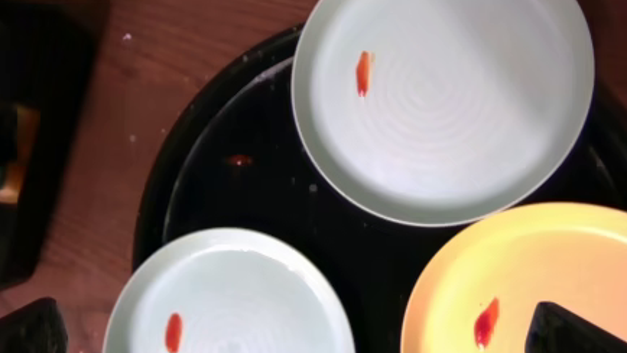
the spot at (412, 210) camera range ... 12.5 inches
dist the spot at (96, 292) to the spot at (213, 320) ... 4.8 inches
the spot at (591, 183) z distance from camera ... 11.8 inches
sensor-to-spot at (445, 230) distance ... 12.6 inches
spatial distance the spot at (445, 230) to the spot at (412, 210) ... 1.0 inches
range to the spot at (96, 292) ... 15.8 inches
